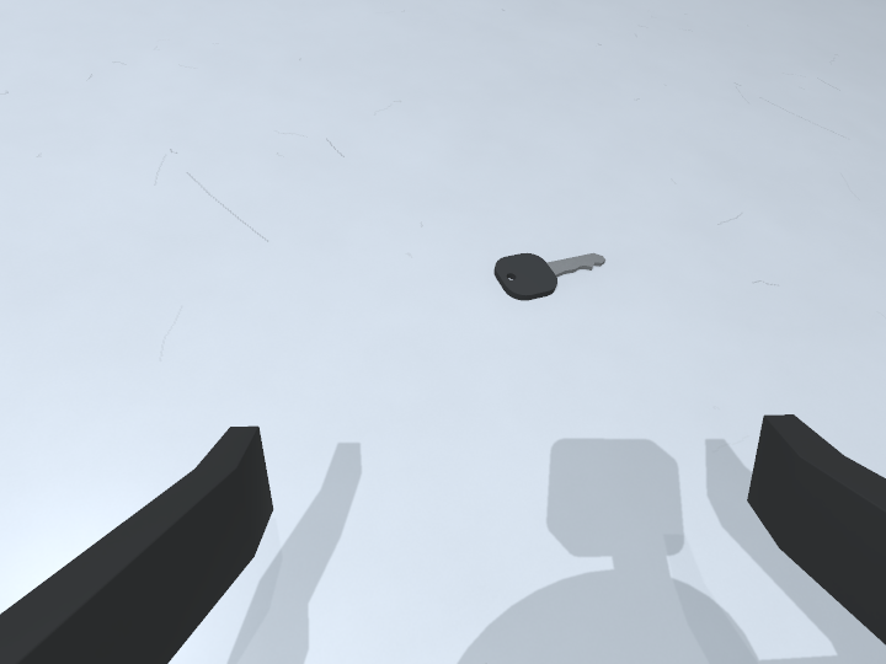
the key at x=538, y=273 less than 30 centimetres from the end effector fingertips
Yes
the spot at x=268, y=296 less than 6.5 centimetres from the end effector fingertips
No
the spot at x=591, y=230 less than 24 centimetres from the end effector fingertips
Yes
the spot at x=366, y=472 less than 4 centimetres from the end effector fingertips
No
